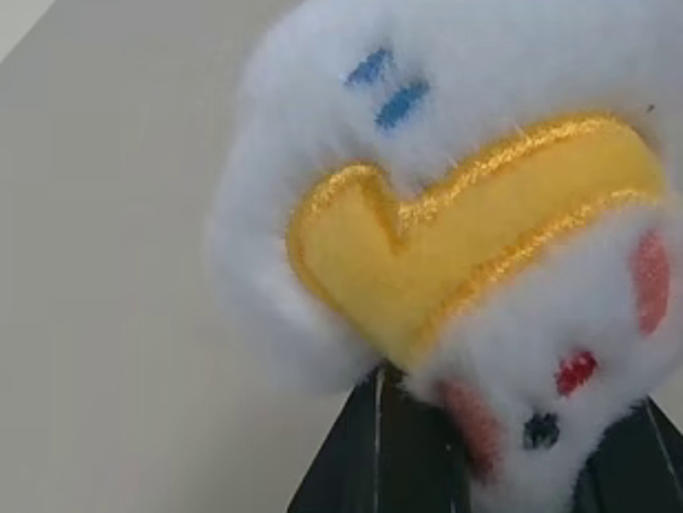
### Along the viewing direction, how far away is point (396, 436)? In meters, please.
It's roughly 0.070 meters from the lens.

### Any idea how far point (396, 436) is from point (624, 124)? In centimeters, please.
~3.2 centimeters

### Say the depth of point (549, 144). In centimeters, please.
Point (549, 144) sits about 7.1 centimeters away.

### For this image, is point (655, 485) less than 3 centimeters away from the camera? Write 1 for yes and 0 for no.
0

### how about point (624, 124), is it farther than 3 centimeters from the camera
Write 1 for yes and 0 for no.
1

